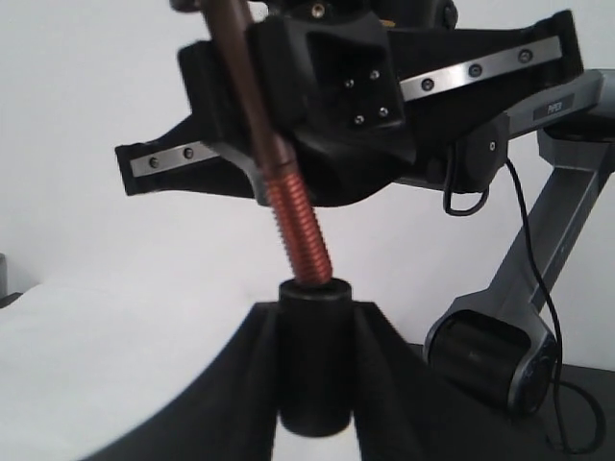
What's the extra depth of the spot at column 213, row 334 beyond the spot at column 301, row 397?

61.0 cm.

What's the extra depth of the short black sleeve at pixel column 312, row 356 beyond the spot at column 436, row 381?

2.1 cm.

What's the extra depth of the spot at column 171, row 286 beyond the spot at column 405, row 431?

73.5 cm.

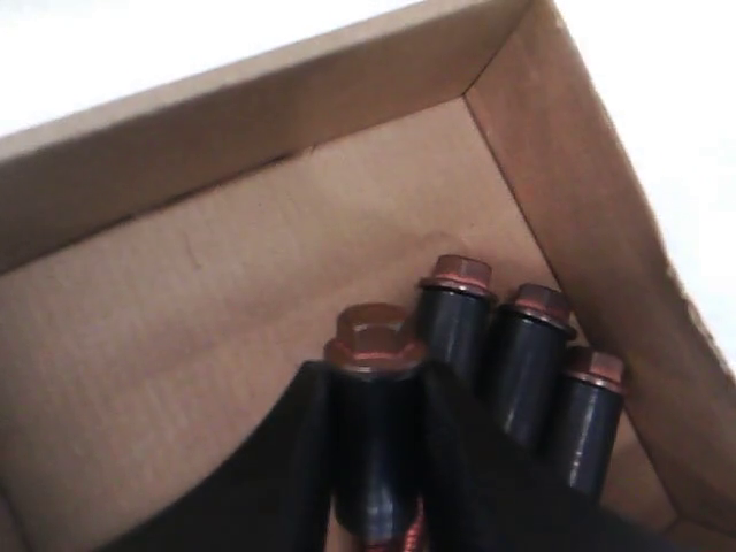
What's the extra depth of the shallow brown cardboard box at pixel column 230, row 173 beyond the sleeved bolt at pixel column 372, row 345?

3.7 cm.

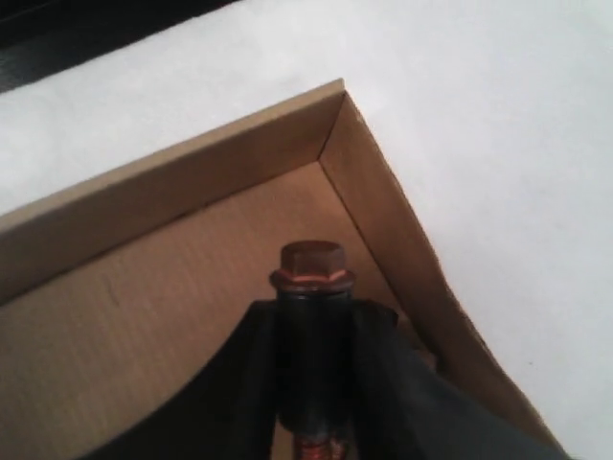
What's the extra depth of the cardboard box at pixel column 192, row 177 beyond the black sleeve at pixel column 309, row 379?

3.7 cm.

